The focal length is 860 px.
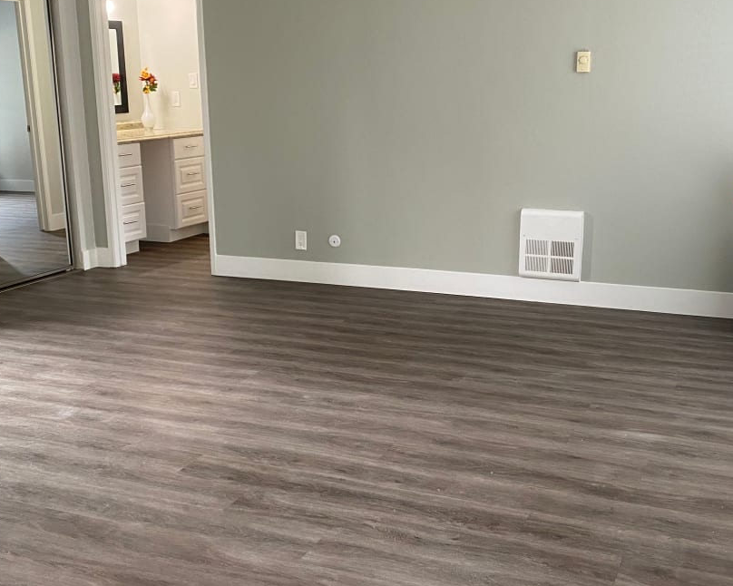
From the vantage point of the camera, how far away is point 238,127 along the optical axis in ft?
19.6

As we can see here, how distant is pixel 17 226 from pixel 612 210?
3910mm

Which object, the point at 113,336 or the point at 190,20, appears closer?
the point at 113,336

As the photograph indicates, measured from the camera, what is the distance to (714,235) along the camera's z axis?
16.1 feet

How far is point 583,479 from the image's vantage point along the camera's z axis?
3.02 m

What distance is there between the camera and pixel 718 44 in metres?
4.71

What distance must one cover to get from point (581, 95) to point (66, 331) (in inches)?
129

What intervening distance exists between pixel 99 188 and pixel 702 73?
4276mm

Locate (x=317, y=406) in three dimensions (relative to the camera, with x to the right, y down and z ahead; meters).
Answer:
(-0.21, 0.49, 3.73)

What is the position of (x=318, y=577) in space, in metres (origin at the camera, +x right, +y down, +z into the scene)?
(-0.13, 0.80, 2.44)

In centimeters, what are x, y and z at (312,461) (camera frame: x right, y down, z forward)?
(-20, 62, 319)

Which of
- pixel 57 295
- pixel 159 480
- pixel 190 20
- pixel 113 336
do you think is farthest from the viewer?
pixel 190 20

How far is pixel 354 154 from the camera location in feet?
18.6

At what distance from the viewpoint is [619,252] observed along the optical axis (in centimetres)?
515

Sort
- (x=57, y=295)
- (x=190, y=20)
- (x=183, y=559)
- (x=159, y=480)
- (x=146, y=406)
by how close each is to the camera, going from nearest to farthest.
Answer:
(x=183, y=559) < (x=159, y=480) < (x=146, y=406) < (x=57, y=295) < (x=190, y=20)

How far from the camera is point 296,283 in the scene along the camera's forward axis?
6.00 m

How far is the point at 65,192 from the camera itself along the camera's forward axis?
20.9 ft

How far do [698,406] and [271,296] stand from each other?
2.88m

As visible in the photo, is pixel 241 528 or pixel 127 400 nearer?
pixel 241 528

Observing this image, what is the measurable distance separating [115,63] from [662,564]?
6.63 meters

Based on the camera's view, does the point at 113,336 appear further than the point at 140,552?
Yes

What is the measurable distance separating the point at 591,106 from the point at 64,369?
10.7ft

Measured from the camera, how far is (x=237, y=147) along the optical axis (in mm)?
6007
